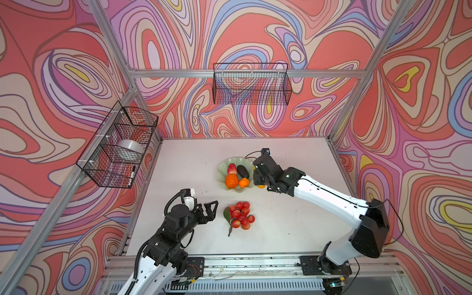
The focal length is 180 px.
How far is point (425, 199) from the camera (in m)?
0.643
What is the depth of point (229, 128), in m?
1.231
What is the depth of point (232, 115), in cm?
115.4
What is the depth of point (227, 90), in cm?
102.7
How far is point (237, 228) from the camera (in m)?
0.822
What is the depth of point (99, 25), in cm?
74.3
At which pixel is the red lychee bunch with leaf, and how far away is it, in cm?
(238, 215), 82.5 cm
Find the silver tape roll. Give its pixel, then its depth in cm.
(127, 147), 75.5 cm
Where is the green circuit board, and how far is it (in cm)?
(176, 284), 72.1 cm
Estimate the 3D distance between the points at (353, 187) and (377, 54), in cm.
69.1
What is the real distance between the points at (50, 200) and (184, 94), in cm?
74.4
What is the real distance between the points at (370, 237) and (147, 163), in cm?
112.6
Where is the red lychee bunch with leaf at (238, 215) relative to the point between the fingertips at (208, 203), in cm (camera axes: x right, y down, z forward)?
12.5, 7.0, 5.4
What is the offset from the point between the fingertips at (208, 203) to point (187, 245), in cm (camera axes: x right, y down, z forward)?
-5.6, 11.3, -13.0
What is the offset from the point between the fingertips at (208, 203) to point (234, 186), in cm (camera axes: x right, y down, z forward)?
10.6, -4.1, 19.0
